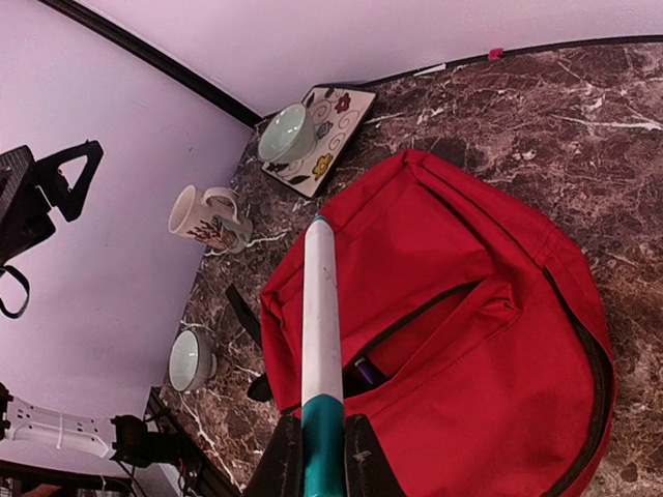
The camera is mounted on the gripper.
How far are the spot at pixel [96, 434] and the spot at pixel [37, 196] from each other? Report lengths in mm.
Roughly 423 millimeters.
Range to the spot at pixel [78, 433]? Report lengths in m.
Somewhere near 0.42 meters.
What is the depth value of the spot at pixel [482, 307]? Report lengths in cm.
Roughly 29 centimeters.
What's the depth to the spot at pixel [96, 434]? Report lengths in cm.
About 45 centimeters from the camera.
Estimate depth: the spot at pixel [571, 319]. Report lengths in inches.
It's roughly 9 inches from the lens.
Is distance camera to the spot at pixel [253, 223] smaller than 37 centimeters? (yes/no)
no
